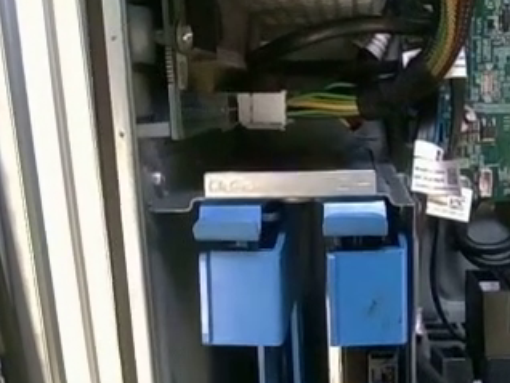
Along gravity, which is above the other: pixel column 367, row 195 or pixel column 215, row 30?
pixel column 367, row 195
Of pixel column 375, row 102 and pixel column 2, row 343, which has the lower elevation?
pixel column 2, row 343
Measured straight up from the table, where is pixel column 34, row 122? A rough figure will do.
0 centimetres
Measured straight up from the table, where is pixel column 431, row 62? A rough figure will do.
9 centimetres
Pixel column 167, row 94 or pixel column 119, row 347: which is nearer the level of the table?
pixel column 119, row 347
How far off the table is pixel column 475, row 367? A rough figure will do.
9 centimetres
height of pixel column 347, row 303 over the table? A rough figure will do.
16 centimetres
